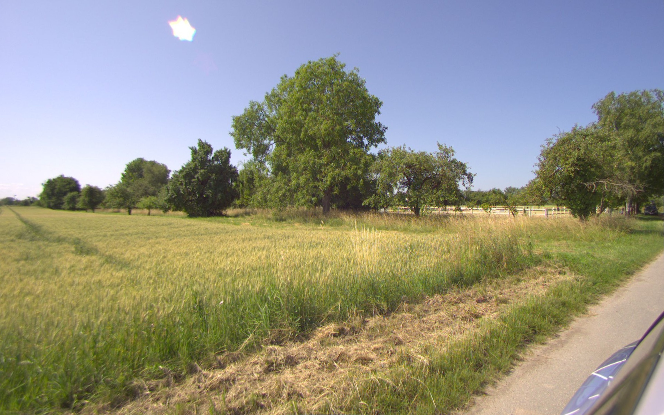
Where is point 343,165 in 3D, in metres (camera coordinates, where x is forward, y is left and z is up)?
(27.17, -1.24, 2.87)

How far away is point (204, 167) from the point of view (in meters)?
35.2

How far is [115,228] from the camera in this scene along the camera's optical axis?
16235 millimetres

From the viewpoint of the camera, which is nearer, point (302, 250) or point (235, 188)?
point (302, 250)

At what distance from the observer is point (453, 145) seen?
81.1ft

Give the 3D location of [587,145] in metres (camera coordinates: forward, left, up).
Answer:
(16.83, -12.74, 2.77)

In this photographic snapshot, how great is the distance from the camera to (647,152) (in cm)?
3756

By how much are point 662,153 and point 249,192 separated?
4683 cm

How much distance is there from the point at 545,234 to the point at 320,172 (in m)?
20.2

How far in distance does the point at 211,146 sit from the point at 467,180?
24.9 meters

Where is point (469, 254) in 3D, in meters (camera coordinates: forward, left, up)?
(6.49, -2.69, -0.92)

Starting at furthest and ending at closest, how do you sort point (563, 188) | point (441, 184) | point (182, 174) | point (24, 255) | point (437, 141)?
point (182, 174) > point (441, 184) > point (437, 141) > point (563, 188) > point (24, 255)

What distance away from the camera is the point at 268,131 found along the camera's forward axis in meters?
32.5

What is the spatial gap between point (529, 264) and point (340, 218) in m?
19.7

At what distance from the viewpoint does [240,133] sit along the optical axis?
1258 inches

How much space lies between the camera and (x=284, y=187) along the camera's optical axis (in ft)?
94.2

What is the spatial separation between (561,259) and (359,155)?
20121 millimetres

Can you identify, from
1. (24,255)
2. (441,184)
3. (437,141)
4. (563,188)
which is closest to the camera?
(24,255)

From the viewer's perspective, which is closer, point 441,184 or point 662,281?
point 662,281

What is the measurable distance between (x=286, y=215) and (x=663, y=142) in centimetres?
4171

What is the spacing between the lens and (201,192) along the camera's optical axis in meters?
35.0

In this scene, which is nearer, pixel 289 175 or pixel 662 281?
pixel 662 281

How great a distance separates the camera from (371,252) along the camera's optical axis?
23.7 feet
